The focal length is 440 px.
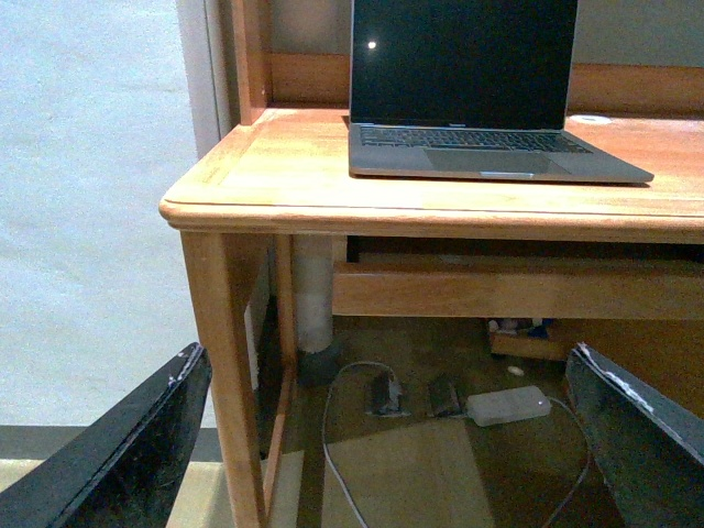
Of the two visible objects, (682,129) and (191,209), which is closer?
(191,209)

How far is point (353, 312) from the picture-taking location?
40.5cm

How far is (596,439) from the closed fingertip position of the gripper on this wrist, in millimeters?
45

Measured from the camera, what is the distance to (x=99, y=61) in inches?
21.62

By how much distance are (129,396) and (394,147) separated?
456 mm

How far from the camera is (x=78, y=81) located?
560mm

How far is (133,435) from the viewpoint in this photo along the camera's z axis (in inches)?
2.80

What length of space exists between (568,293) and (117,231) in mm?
615

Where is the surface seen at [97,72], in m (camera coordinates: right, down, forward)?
(-0.324, -0.253, 0.555)

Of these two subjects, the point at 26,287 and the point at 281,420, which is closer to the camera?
the point at 26,287

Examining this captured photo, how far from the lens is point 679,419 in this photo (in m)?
0.075

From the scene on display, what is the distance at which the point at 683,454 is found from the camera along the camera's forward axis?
0.228ft

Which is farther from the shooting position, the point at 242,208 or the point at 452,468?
the point at 452,468

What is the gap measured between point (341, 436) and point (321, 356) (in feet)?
0.663

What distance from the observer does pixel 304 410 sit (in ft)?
3.537

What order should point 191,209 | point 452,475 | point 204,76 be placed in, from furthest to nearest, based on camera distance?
1. point 452,475
2. point 204,76
3. point 191,209

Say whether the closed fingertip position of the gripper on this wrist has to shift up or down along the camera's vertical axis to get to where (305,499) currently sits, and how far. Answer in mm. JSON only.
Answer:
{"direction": "down", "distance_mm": 444}

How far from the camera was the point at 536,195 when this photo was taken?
1.291 feet

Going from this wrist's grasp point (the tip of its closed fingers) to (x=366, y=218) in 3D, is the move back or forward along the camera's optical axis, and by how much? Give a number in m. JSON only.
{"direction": "forward", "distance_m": 0.253}

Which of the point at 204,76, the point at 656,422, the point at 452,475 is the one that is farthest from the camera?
the point at 452,475

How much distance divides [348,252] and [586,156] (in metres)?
0.306

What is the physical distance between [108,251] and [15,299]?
195mm

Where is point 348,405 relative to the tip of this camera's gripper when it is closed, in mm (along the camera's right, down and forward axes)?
(-17, 319, 1006)

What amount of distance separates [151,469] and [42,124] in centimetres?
67.3

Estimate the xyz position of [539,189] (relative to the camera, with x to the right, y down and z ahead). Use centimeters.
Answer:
(17.4, -7.5, 40.5)

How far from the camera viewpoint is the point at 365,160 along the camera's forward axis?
446 millimetres

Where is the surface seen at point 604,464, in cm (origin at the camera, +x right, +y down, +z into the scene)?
(5.1, 3.9, 8.8)
